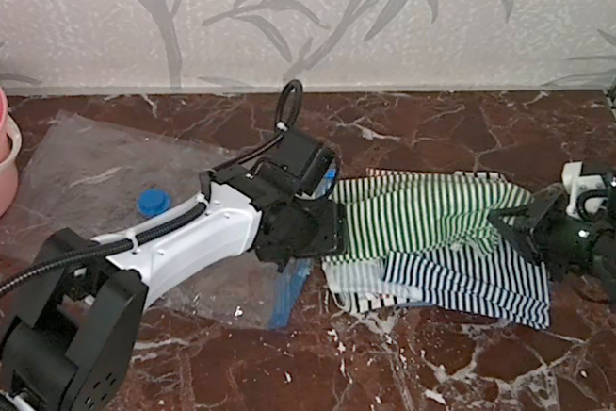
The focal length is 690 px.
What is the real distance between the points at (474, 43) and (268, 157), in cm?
60.4
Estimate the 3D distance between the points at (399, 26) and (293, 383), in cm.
61.6
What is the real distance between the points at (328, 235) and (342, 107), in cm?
41.5
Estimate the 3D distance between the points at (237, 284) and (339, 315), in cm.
14.8
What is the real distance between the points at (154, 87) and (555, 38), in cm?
70.8
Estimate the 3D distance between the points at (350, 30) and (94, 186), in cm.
50.1
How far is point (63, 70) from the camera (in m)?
1.237
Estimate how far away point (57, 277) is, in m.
0.532
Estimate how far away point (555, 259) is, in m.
0.789
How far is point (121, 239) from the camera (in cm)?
55.5
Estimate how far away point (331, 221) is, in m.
0.846
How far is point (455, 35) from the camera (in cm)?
118.8
